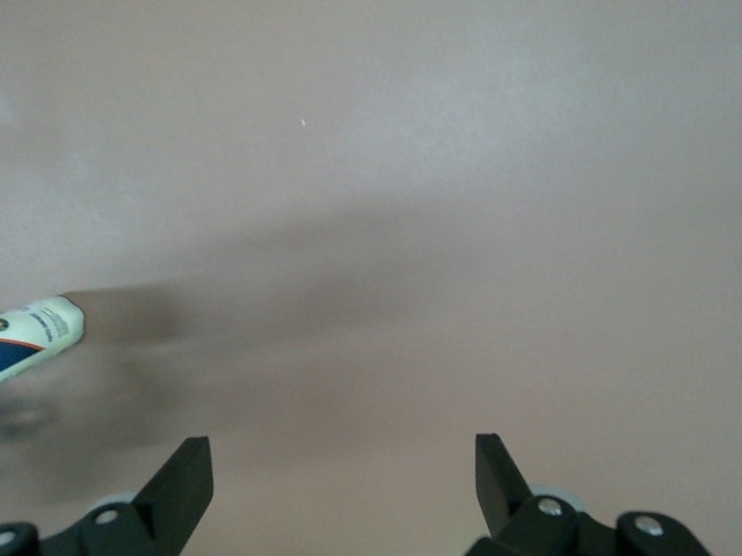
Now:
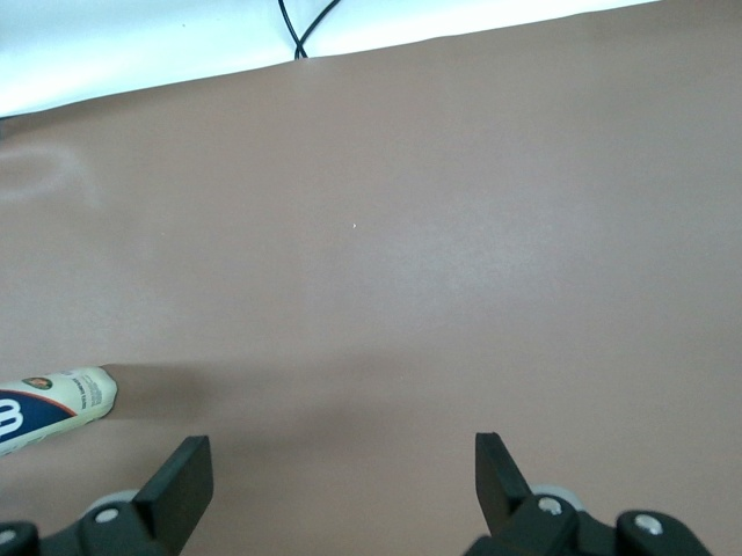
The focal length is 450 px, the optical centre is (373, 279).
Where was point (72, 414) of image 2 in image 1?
[39, 348]
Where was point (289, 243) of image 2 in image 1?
[234, 148]
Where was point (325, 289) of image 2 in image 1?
[280, 196]
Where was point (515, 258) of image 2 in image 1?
[484, 147]
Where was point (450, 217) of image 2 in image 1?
[411, 104]
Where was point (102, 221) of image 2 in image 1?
[19, 138]
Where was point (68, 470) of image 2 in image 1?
[57, 393]
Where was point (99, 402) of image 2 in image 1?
[66, 332]
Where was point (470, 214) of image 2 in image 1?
[433, 99]
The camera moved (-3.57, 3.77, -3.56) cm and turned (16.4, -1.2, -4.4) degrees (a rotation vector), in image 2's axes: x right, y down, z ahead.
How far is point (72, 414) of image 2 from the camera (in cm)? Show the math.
In image 1: (39, 348)
Lens distortion: small
Without the rotation = (39, 348) rotated by (-16.4, 1.2, 4.4) degrees = (17, 459)
Parallax in x = 17 - 72 = -55 px
Pixels from centre = 17 - 373 = -356 px
Depth = (focal length × move right - pixels from centre × move ahead) / parallax = (450 × (-3.57) - (-356) × (-3.56)) / (-55) = (-1606.5 - 1267.36) / (-55) = -2873.86 / (-55) = 52.3 cm
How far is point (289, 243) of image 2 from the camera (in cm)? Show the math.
In image 1: (234, 148)
Lens distortion: small
Without the rotation = (234, 148) rotated by (-16.4, 1.2, 4.4) degrees = (255, 271)
Parallax in x = 255 - 289 = -34 px
Pixels from centre = 255 - 373 = -118 px
Depth = (focal length × move right - pixels from centre × move ahead) / parallax = (450 × (-3.57) - (-118) × (-3.56)) / (-34) = (-1606.5 - 420.08) / (-34) = -2026.58 / (-34) = 59.6 cm
